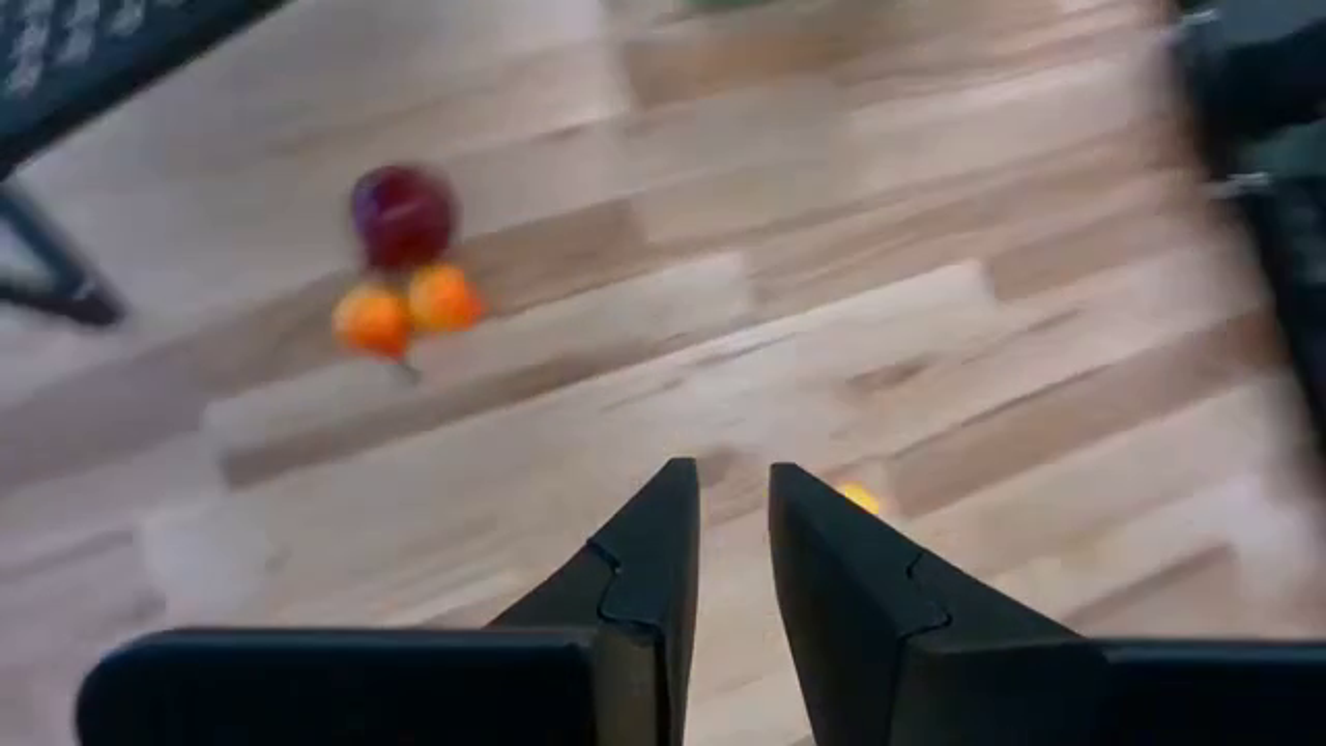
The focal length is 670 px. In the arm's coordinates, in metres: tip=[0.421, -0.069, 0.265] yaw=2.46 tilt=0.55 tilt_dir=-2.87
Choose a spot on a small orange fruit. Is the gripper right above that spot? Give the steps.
Small orange fruit: at (444, 299)
Where the gripper would land: (525, 459)
Offset right in the picture ≈ -0.043 m
Offset up in the picture ≈ 0.076 m
Picture right, in the arm's axes = (cos(yaw), sin(yaw)) = (cos(2.46), sin(2.46)) = (-0.777, 0.630)
Picture up, in the arm's axes = (-sin(yaw), cos(yaw)) = (-0.630, -0.777)
Move = offset right · picture right + offset up · picture up = -0.043 · (-0.777, 0.630) + 0.076 · (-0.630, -0.777) = (-0.014, -0.086) m
Goal = tip + move = (0.421, -0.069) + (-0.014, -0.086) = (0.407, -0.155) m
Distance to move = √((-0.014)² + (-0.086)²) = 0.087 m
Lined up (within 0.02 m)? 0.087 ≥ 0.02, so no
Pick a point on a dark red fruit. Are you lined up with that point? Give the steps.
Dark red fruit: at (402, 204)
Where the gripper would land: (525, 459)
Offset right in the picture ≈ -0.062 m
Offset up in the picture ≈ 0.116 m
Picture right, in the arm's axes = (cos(yaw), sin(yaw)) = (cos(2.46), sin(2.46)) = (-0.777, 0.630)
Picture up, in the arm's axes = (-sin(yaw), cos(yaw)) = (-0.630, -0.777)
Move = offset right · picture right + offset up · picture up = -0.062 · (-0.777, 0.630) + 0.116 · (-0.630, -0.777) = (-0.025, -0.129) m
Goal = tip + move = (0.421, -0.069) + (-0.025, -0.129) = (0.396, -0.198) m
Distance to move = √((-0.025)² + (-0.129)²) = 0.131 m
Lined up (within 0.02 m)? 0.131 ≥ 0.02, so no
